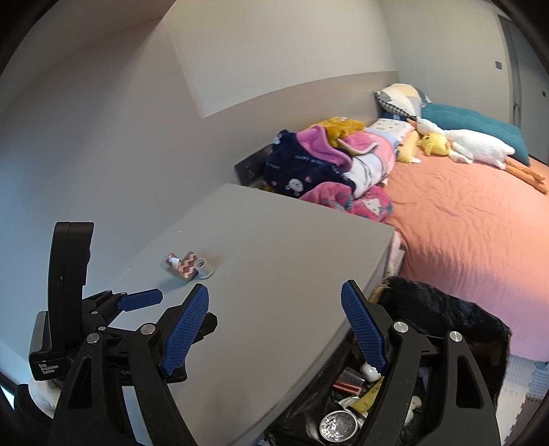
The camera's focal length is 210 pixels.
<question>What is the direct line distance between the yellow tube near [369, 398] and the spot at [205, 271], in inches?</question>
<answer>17.5in</answer>
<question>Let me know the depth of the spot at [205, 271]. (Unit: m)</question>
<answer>0.355m</answer>
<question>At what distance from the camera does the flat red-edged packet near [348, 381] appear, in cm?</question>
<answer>37.3cm</answer>
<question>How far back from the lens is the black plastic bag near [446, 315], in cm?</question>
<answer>27.5cm</answer>
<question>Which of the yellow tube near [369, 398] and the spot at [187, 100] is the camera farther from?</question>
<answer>the spot at [187, 100]</answer>
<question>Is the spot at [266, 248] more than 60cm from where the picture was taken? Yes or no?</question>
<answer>no</answer>
